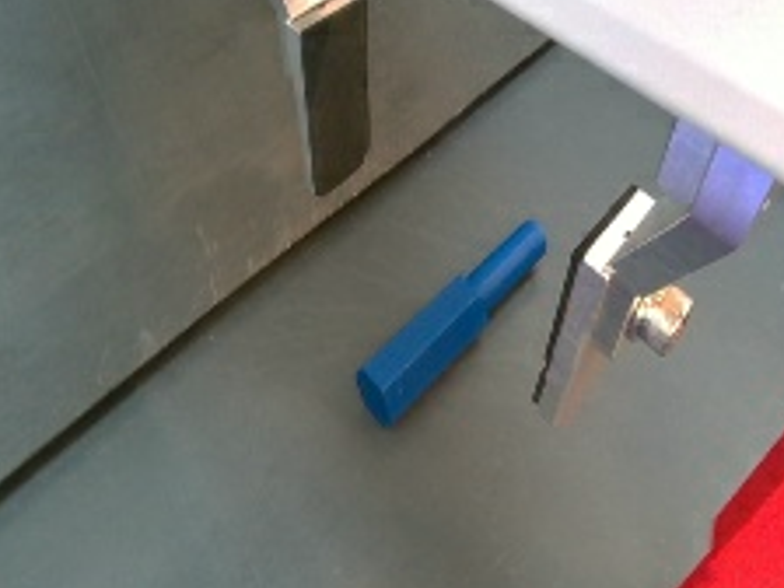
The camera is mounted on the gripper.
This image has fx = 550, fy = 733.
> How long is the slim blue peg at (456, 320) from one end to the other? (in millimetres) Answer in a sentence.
In real life, the slim blue peg at (456, 320) is about 100 millimetres long.
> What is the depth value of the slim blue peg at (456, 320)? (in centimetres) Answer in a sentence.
The slim blue peg at (456, 320) sits 22.1 centimetres from the camera.
